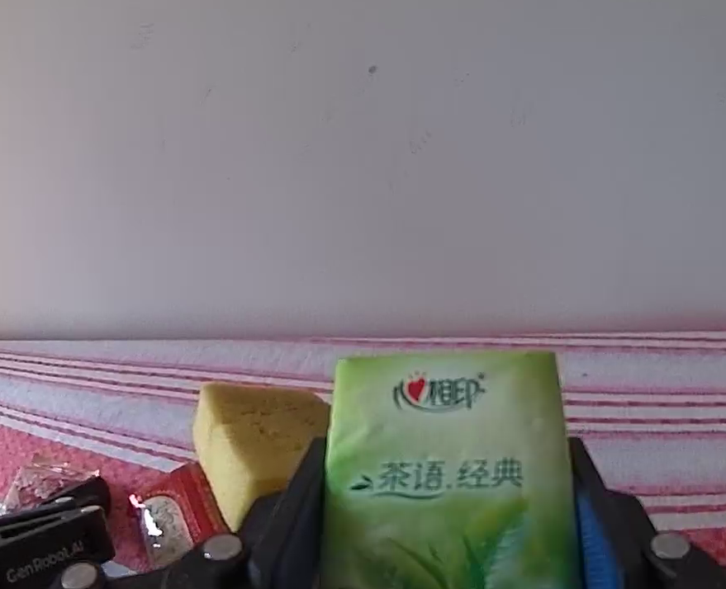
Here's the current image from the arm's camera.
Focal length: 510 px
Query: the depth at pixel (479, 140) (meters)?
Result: I'd estimate 0.255m.
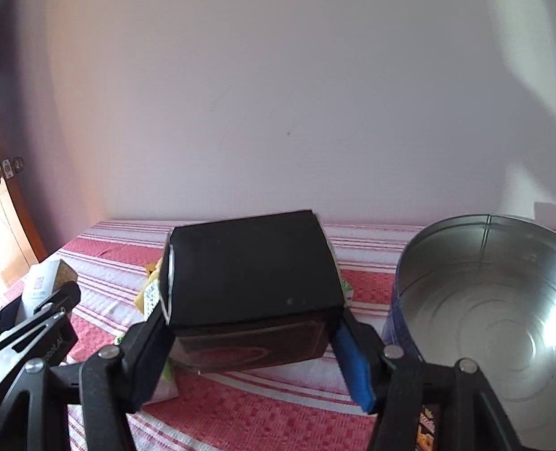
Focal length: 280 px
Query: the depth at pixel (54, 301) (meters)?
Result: I'd estimate 0.128m.
